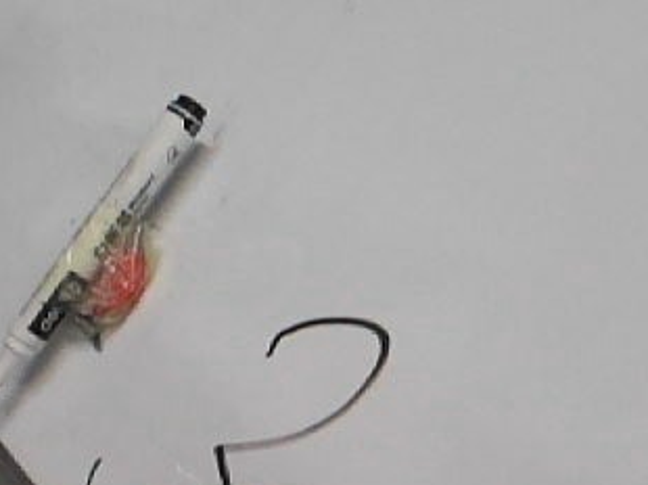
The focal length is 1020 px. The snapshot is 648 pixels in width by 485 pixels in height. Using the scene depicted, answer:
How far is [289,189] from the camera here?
372mm

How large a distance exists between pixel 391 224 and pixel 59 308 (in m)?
0.13

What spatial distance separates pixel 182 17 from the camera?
0.45m

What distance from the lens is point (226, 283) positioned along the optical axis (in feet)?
1.20

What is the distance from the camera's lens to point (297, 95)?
15.51 inches

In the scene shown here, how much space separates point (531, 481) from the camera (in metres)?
0.28

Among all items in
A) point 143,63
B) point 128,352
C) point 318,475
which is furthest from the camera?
point 143,63

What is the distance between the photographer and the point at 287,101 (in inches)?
15.53

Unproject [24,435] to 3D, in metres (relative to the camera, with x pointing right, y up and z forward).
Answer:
(-0.113, -0.073, 0.374)

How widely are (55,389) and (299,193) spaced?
0.12 meters

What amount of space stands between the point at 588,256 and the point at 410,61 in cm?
10.7

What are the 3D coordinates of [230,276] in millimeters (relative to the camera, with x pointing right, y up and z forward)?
(-33, -12, 365)

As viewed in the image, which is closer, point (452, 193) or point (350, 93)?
point (452, 193)

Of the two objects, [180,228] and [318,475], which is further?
[180,228]

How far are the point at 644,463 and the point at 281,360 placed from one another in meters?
0.12

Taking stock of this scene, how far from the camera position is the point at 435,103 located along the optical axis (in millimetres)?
359

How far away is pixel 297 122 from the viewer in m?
0.39

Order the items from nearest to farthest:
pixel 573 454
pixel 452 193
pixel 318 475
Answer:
1. pixel 573 454
2. pixel 318 475
3. pixel 452 193

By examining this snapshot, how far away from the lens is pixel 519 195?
12.81 inches

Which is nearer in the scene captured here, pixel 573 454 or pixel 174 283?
pixel 573 454

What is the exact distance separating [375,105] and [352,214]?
0.145ft

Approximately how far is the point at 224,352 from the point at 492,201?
0.10 meters

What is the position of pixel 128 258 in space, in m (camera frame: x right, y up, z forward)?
(-0.074, -0.006, 0.383)
